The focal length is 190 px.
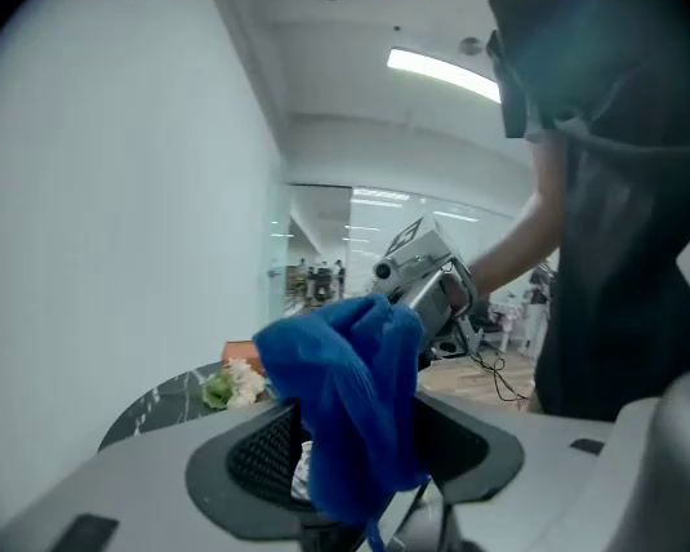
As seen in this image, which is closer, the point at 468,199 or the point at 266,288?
the point at 266,288

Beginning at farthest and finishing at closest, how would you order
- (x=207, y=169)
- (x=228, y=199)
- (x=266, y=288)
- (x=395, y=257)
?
1. (x=266, y=288)
2. (x=228, y=199)
3. (x=207, y=169)
4. (x=395, y=257)

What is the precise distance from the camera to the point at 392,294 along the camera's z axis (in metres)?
0.192

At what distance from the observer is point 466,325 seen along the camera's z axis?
0.173 meters

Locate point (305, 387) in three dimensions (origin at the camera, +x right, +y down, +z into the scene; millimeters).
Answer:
(-19, 50, 79)

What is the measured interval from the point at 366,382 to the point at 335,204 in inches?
120.25

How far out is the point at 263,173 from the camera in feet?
5.979

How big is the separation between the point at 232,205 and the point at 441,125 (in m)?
2.881

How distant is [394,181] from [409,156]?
45.4 centimetres

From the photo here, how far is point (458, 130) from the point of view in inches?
89.56

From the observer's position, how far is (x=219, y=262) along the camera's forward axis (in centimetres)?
128.8

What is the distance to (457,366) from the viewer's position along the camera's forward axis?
206.3 cm

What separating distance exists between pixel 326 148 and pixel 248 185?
1.546 m

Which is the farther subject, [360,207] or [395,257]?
[360,207]

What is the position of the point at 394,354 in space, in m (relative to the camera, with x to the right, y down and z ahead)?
(0.021, 0.033, 0.076)

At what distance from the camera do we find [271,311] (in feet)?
7.580

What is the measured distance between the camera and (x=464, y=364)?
2.106m

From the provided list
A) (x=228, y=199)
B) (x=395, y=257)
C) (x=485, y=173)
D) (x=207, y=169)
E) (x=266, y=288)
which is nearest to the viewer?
(x=395, y=257)

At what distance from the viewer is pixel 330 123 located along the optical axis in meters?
2.490

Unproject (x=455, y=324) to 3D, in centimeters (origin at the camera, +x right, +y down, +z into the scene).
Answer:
(11.0, 4.6, 17.2)

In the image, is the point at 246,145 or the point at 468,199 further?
the point at 468,199

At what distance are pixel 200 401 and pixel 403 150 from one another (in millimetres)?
3299

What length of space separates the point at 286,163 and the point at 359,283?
197.4 cm
